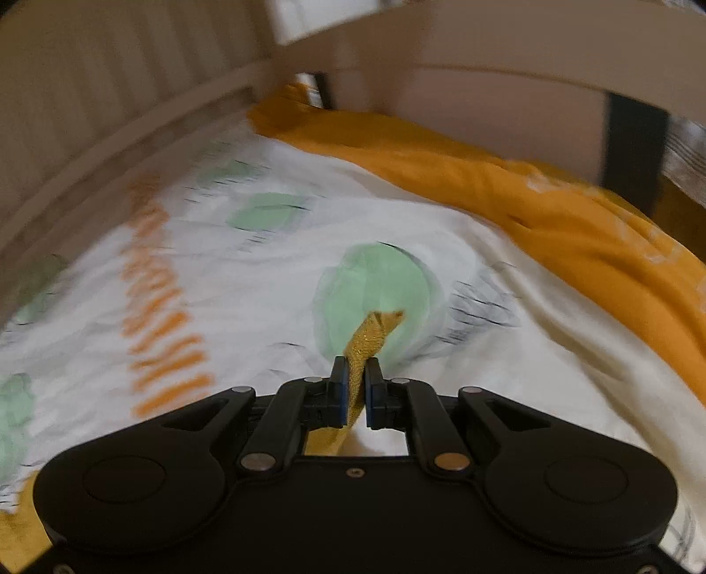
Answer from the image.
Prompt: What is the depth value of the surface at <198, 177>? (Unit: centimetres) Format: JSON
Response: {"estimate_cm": 66.5}

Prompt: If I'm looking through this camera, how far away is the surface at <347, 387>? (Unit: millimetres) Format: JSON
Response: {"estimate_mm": 107}

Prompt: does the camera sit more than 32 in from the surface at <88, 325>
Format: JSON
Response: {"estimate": false}

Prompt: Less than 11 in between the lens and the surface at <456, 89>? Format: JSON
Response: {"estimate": false}

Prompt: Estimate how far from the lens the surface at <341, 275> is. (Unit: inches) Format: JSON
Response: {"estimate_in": 13.0}

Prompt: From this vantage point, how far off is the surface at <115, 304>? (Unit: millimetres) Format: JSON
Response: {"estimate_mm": 402}

